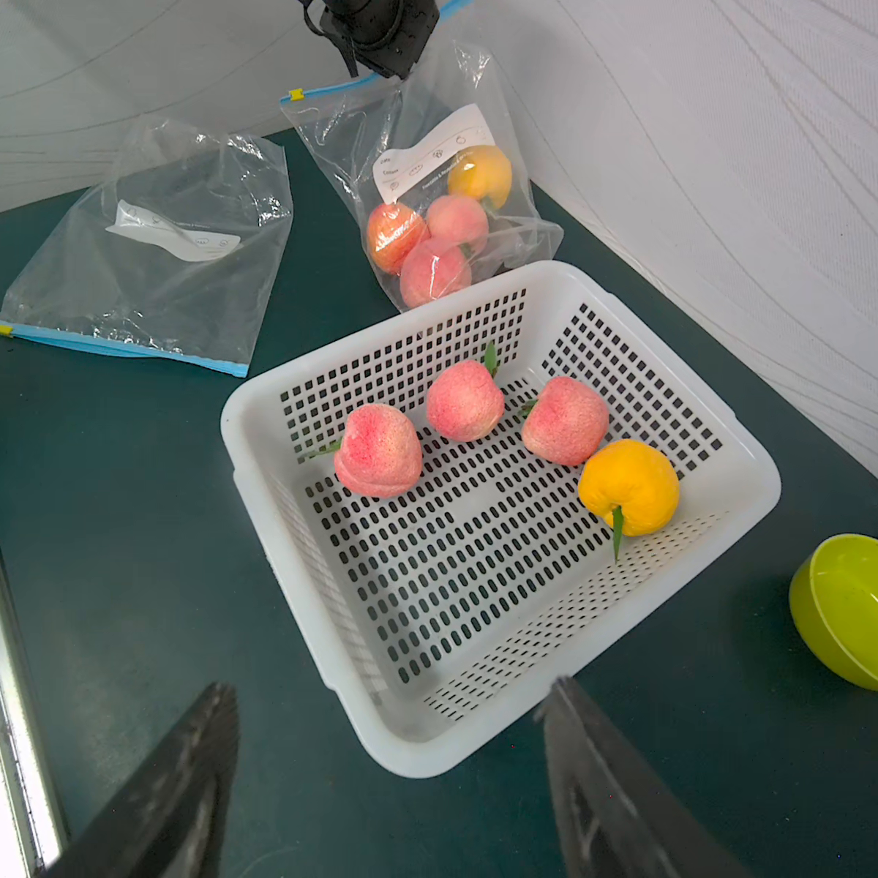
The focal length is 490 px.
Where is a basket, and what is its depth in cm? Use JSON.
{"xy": [407, 750], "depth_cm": 26.1}
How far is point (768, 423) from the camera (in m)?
0.535
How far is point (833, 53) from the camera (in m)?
0.434
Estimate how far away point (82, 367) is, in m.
0.499
